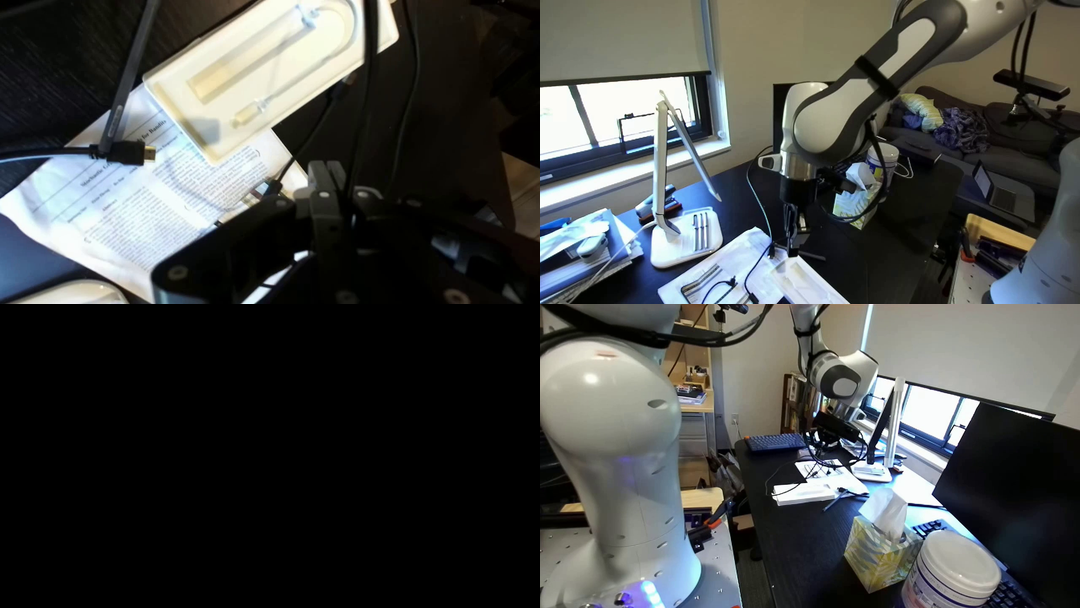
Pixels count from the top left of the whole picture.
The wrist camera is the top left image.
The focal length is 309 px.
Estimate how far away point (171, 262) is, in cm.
8.9
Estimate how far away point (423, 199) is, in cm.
12.3
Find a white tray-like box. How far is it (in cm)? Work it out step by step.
Location: (211, 140)
Edge pixels: (235, 16), (297, 108)
Size in the image = √((297 − 235)² + (108 − 16)²) = 111 px
Actual size ≈ 9.1 cm
Depth = focal length × actual size ÷ size in the image = 309 × 9.1 ÷ 111 = 25.3 cm
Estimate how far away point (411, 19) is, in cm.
30.1
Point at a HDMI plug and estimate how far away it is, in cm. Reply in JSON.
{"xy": [126, 153], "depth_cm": 25.4}
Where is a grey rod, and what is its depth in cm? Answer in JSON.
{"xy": [128, 75], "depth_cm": 23.3}
